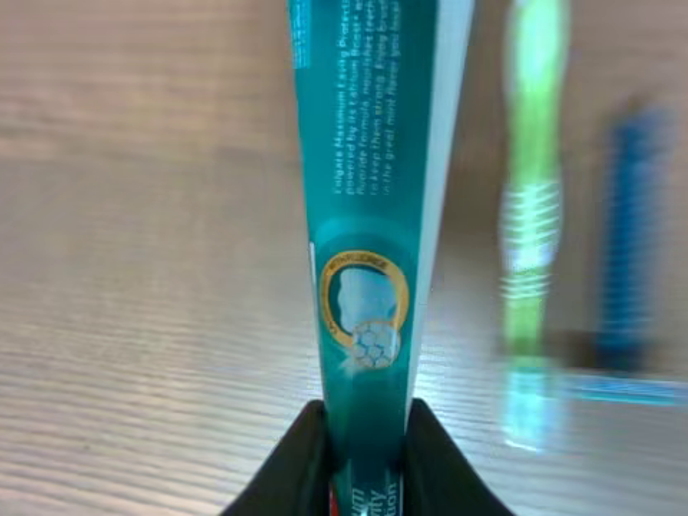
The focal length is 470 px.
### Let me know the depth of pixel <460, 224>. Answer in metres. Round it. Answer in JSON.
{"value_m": 0.21}

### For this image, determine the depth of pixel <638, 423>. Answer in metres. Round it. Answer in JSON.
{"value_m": 0.20}

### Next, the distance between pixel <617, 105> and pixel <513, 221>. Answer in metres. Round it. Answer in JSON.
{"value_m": 0.06}

